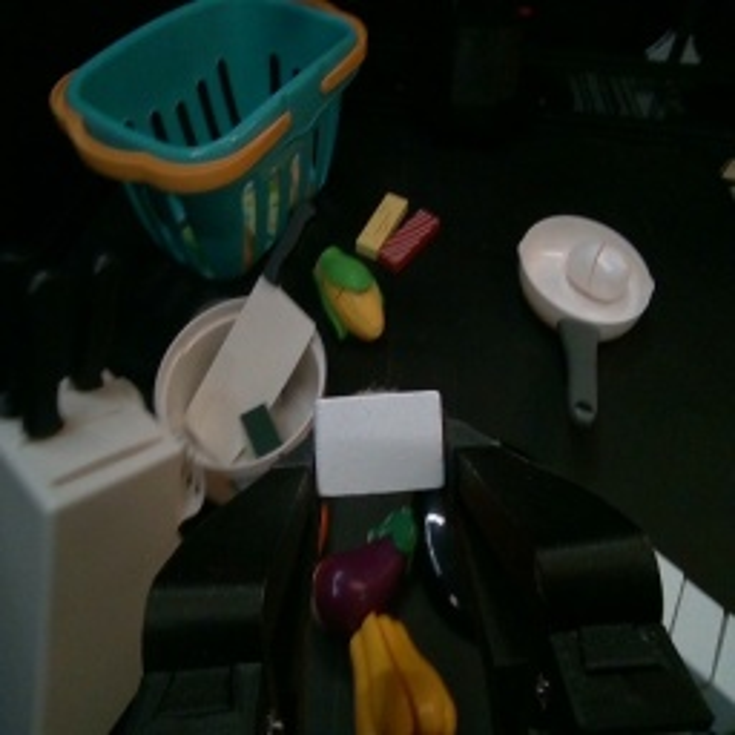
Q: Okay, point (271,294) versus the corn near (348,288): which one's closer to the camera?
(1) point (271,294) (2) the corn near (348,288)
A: 1
